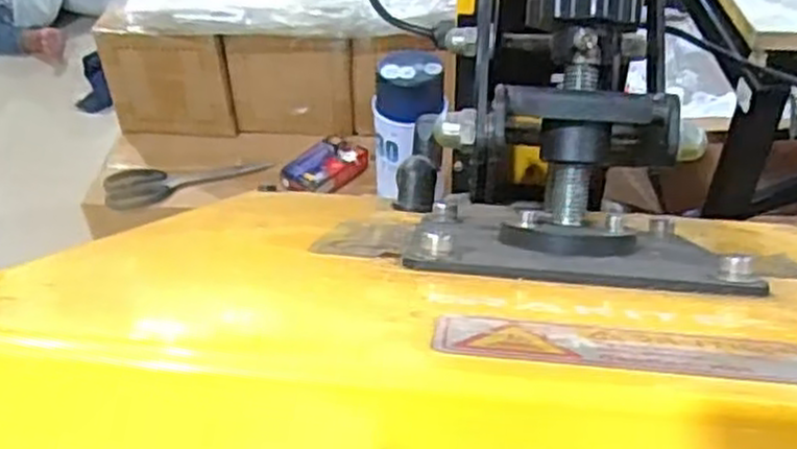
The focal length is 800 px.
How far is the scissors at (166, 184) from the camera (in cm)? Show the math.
Edges: (103, 190), (273, 166)
Real size across the view ~ 20.9 cm
Size in the image = sqrt((273 - 103)**2 + (190 - 166)**2) = 172 px
Depth = focal length * real size / size in the image = 800 * 20.9 / 172 = 97.2 cm
